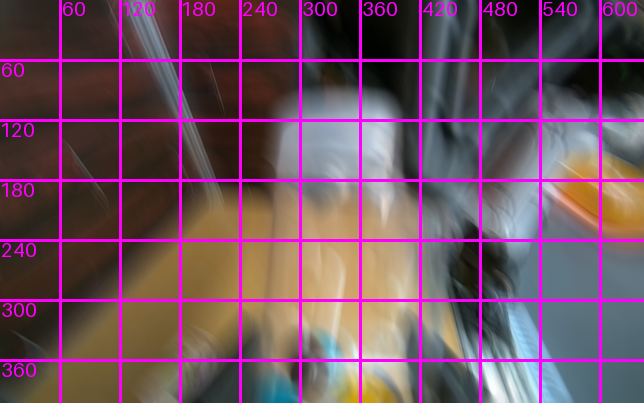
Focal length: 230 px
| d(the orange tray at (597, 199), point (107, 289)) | 1.142 m. |
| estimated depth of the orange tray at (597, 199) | 0.543 m. |
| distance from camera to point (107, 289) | 0.484 m. |
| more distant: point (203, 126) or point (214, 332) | Point (203, 126). |
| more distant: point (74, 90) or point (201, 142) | Point (201, 142). |
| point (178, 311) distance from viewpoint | 0.445 m. |
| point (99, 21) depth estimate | 0.456 m. |
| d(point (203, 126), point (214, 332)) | 0.536 m. |
